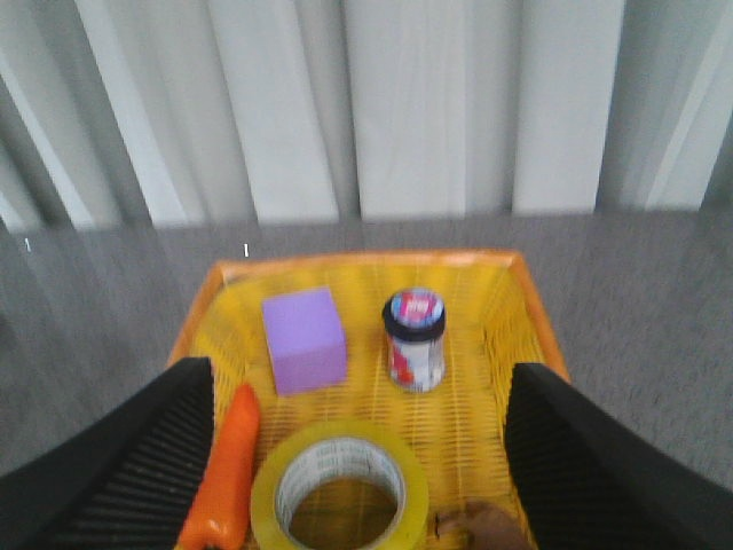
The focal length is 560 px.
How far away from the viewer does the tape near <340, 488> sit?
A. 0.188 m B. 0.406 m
B

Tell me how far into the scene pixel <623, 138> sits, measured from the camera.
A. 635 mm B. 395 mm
A

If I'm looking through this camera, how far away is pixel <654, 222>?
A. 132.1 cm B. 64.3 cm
B

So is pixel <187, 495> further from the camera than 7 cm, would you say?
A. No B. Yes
B

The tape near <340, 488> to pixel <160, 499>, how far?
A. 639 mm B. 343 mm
B

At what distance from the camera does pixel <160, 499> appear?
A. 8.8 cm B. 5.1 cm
A

